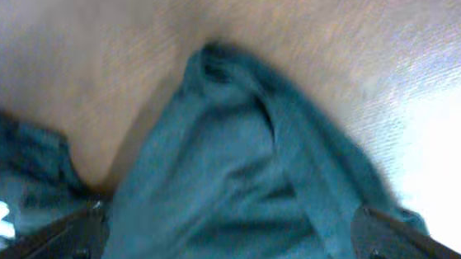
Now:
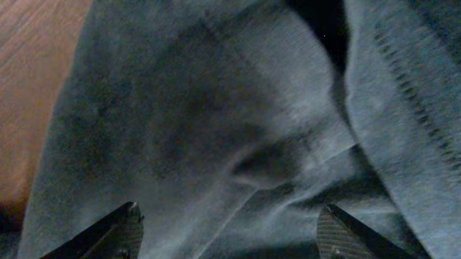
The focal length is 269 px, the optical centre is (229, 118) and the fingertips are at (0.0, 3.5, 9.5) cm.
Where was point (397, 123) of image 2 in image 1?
[301, 162]
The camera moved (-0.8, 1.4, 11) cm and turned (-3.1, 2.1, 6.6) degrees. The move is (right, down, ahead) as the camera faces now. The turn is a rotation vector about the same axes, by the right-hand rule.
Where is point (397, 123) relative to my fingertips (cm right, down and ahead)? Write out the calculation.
In image 1: (301, 162)
Lens distortion: small
Corrected for the turn = (301, 162) rotated by (3.1, -2.1, -6.6) degrees = (294, 139)
Disparity in x = 294 - 397 = -103 px
Pixels from centre = 294 - 229 = 65 px
Depth = (focal length * move right - pixels from centre * move ahead) / disparity = (269 * (-0.8) - 65 * 11) / (-103) = (-215.2 - 715) / (-103) = -930.2 / (-103) = 9.0 cm
Right of the camera = (x - centre x) * depth / focal length = (397 - 229) * 9.0 / 269 = 5.6 cm
Down from the camera = (y - centre y) * depth / focal length = (123 - 118) * 9.0 / 269 = 0.2 cm
From the fingertips = (right, down, depth) - fingertips = (5.6, 0.2, 9.0) - (0.0, 3.5, 9.5) = (5.6, -3.3, -0.5) cm
Is that point where the fingertips would close? no
